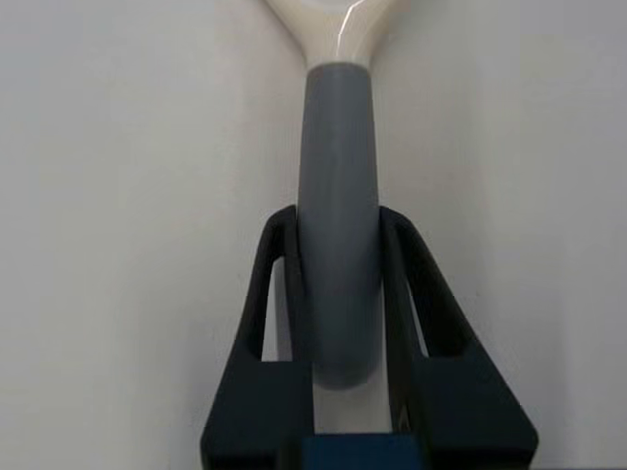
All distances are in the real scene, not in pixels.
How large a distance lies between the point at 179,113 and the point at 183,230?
0.132 ft

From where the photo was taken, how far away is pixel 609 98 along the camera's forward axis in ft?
0.498

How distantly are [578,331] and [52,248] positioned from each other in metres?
0.179

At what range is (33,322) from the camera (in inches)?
5.73

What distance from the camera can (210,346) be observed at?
5.72 inches

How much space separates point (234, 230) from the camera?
0.148 meters

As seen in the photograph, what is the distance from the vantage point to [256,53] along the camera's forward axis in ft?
0.501

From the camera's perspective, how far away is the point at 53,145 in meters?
0.149

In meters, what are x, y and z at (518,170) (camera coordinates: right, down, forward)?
(0.069, -0.022, 0.150)

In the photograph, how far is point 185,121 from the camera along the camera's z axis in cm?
15.0

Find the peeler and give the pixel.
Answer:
(338, 195)

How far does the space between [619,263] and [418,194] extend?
0.235 feet

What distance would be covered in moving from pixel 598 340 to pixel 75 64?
201mm

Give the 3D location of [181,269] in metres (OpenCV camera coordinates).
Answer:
(-0.044, 0.011, 0.147)

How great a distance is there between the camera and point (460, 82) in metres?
0.152
